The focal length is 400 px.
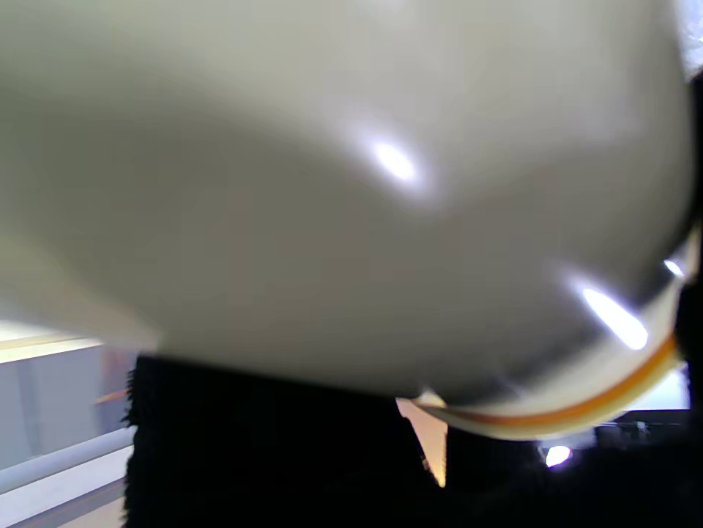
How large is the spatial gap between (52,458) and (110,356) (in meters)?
0.100

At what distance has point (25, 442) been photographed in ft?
1.174

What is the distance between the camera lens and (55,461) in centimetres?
36.8

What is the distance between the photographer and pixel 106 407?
1.347 feet

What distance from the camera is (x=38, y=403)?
371 mm

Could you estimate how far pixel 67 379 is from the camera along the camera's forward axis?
0.392m

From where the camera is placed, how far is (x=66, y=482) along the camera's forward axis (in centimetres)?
37.1

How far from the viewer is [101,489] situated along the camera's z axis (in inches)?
15.29

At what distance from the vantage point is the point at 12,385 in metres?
0.360

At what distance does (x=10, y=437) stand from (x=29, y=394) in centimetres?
3.6

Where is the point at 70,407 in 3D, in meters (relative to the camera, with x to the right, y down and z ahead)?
(-0.266, 0.136, 0.388)

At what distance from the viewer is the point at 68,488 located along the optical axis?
37.0cm

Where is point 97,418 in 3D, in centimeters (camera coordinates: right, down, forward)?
(-25.0, 15.2, 40.1)

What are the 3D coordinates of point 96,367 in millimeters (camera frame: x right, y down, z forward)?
(-258, 104, 413)
